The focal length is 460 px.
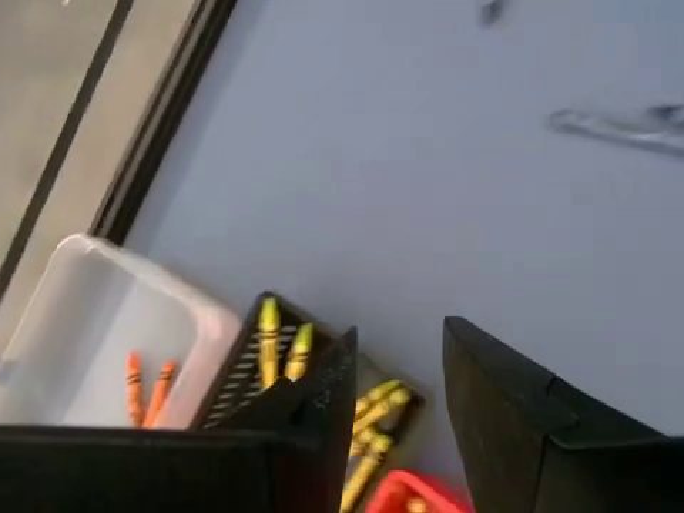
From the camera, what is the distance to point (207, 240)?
1.114 feet

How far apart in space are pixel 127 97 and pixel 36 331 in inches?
56.00

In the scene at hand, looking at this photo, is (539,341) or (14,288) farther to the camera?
(14,288)

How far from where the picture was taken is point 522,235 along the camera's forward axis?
0.27 m

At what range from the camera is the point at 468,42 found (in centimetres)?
29.6

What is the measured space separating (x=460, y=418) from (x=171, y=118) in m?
0.34

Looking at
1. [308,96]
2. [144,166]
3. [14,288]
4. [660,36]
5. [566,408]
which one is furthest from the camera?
[14,288]

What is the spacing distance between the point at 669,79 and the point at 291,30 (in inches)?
9.69

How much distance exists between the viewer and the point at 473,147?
0.936ft

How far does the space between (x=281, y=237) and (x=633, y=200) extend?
0.21 metres

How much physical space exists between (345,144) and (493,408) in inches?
10.25

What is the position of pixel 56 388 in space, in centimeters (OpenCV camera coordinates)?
(-21.4, 9.9, 34.3)

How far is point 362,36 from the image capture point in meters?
0.32

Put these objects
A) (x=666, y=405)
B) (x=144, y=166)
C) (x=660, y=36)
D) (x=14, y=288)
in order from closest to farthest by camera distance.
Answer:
(x=666, y=405) → (x=660, y=36) → (x=144, y=166) → (x=14, y=288)

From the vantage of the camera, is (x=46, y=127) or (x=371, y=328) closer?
(x=371, y=328)

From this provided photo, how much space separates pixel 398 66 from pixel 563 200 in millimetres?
138

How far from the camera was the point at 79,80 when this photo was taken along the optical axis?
1602 millimetres

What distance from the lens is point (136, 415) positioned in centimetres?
32.7

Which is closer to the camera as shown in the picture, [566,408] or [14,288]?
[566,408]

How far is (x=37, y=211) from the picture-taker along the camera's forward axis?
1.58m

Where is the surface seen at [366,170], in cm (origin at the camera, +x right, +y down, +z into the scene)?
(1.6, -5.7, 30.6)

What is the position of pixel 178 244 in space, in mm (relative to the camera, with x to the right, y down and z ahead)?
(-123, -9, 347)

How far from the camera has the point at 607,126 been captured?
0.26 meters
